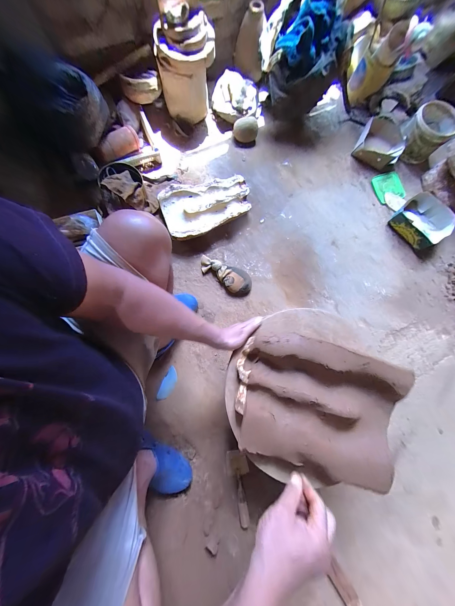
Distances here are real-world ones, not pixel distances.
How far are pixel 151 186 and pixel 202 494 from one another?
3.808ft

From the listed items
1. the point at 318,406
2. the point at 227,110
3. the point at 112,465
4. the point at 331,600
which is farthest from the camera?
the point at 227,110

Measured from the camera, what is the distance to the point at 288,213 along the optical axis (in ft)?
2.894

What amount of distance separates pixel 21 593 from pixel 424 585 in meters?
1.274

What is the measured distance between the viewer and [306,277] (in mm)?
828

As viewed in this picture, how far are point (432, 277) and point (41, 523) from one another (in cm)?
124.2

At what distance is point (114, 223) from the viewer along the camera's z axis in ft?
1.142

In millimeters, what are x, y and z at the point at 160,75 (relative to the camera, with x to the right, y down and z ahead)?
(-248, -838, 750)

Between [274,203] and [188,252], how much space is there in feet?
1.399

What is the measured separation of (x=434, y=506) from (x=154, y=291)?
115.1 centimetres

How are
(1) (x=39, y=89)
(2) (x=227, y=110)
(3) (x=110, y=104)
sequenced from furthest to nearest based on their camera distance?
(2) (x=227, y=110)
(3) (x=110, y=104)
(1) (x=39, y=89)

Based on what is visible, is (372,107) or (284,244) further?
(372,107)

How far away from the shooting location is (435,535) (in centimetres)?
68.5

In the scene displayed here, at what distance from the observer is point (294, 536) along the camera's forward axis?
0.271 meters

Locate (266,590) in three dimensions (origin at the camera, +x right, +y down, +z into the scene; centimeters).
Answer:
(4.7, 34.4, 24.4)

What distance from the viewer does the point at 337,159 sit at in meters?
0.933

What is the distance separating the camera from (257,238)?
33.72 inches

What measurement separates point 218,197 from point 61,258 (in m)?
0.721

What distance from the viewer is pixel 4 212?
187 mm

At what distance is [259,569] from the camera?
0.257m

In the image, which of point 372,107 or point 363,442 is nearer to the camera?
point 363,442

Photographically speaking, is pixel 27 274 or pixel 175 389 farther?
pixel 175 389

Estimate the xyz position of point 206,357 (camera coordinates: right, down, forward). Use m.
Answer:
(-0.077, 0.204, 0.759)
